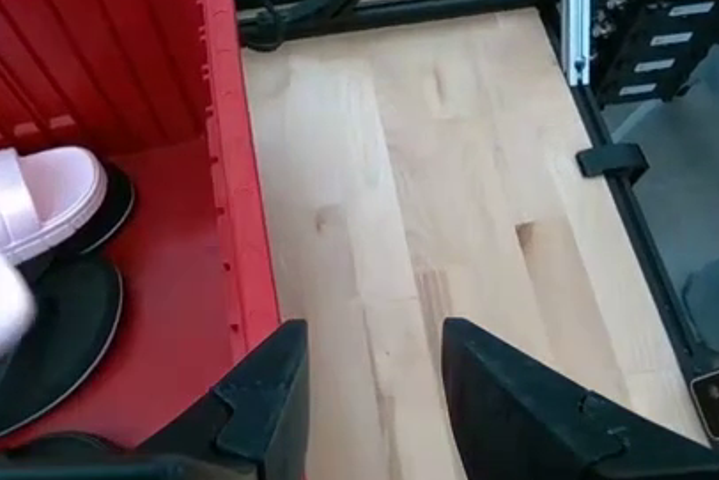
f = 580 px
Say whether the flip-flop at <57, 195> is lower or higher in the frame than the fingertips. Higher
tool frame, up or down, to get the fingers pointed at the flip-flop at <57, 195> Down
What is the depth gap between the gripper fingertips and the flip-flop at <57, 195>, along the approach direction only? 13.2 in
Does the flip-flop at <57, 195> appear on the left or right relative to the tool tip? Left
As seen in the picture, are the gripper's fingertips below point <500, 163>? Yes
